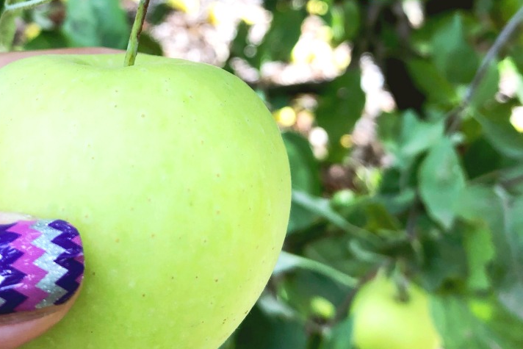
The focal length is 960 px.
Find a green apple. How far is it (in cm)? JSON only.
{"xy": [128, 203], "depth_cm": 18.3}
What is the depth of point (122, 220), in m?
0.183
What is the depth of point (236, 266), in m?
0.193
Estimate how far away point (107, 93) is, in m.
0.193
